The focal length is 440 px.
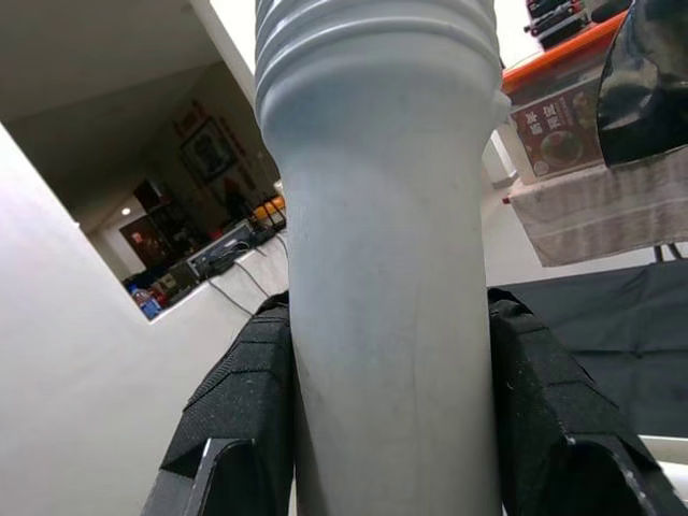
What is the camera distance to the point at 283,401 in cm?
6.8

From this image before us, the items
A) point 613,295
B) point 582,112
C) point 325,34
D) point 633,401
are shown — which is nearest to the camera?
point 325,34

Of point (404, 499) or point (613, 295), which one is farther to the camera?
point (613, 295)

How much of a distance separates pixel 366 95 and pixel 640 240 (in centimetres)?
101.7

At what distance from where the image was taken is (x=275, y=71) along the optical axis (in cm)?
6.8

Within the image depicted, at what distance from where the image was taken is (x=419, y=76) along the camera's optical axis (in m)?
0.064

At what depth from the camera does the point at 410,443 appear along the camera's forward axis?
67 millimetres

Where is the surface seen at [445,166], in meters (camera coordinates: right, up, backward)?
(0.016, 0.013, -0.067)

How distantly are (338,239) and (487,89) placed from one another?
34mm

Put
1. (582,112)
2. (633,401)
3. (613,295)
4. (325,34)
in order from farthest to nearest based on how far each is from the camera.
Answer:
1. (582,112)
2. (613,295)
3. (633,401)
4. (325,34)

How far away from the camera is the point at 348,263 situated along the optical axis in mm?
68

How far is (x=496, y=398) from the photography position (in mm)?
76

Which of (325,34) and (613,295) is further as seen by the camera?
(613,295)

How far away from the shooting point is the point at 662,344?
444mm

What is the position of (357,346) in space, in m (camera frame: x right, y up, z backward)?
(0.002, -0.016, -0.068)

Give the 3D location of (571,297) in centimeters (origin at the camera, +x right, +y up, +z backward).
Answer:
(32.3, -7.1, -61.1)

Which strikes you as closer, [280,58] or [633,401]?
[280,58]

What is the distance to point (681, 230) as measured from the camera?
0.825 m

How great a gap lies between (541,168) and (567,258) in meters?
0.220

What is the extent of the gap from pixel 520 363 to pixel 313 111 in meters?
0.052

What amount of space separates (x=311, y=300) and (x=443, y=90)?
0.039m

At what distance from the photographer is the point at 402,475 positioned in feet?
0.220
